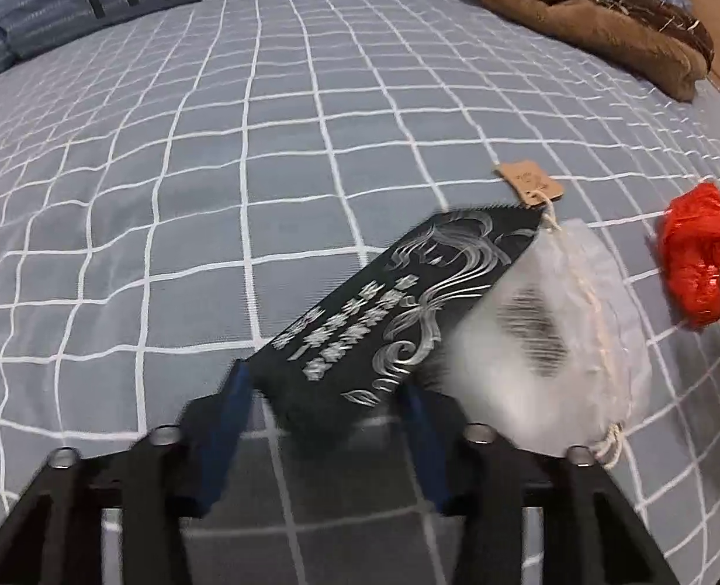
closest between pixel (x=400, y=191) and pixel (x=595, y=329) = pixel (x=595, y=329)
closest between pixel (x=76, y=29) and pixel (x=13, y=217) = pixel (x=13, y=217)
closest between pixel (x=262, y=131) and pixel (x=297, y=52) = pixel (x=262, y=131)
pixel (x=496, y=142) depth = 0.21 m
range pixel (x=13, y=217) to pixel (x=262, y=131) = 0.19 m
